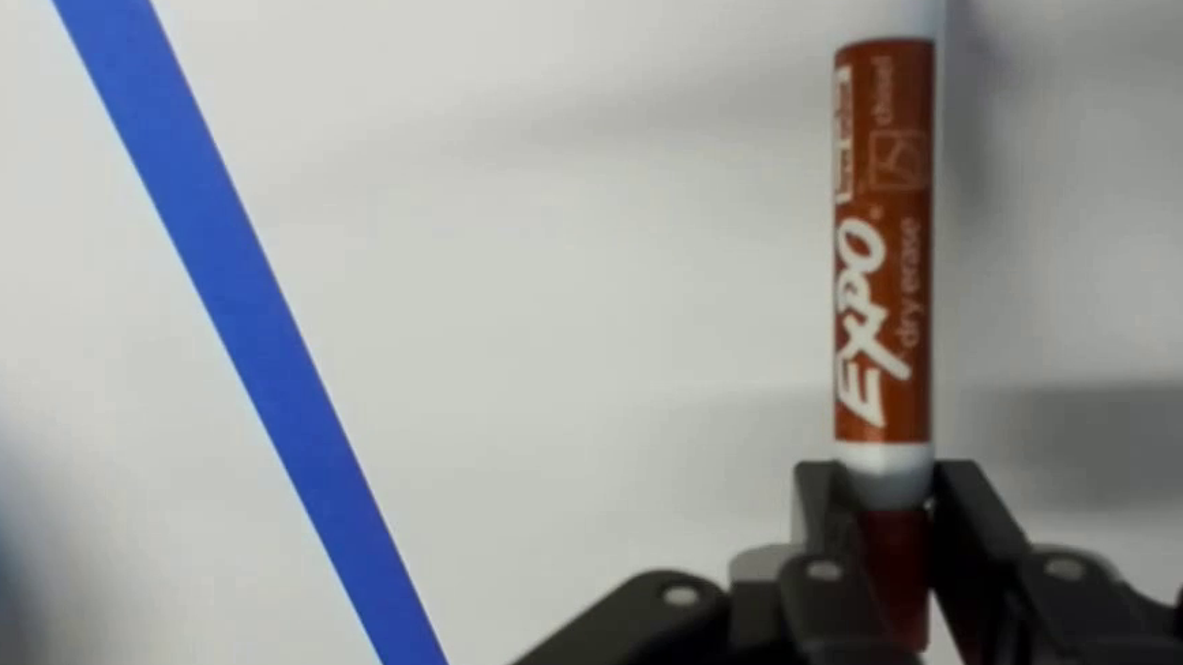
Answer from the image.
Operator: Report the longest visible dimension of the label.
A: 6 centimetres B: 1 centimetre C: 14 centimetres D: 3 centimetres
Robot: A
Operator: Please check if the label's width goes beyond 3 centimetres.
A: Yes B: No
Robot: B
